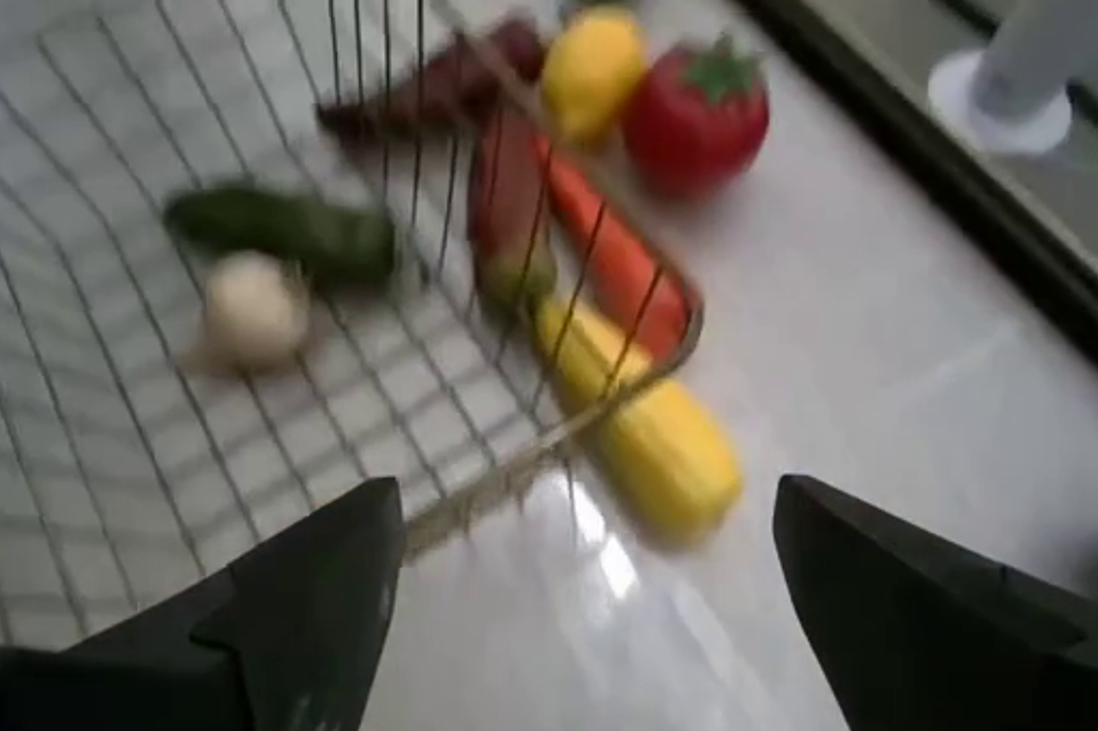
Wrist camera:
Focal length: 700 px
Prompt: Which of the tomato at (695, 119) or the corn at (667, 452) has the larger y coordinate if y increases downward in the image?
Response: the corn

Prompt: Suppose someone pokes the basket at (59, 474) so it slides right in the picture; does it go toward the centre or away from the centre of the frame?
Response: toward the centre

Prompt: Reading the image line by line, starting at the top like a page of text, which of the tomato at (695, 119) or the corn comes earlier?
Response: the tomato

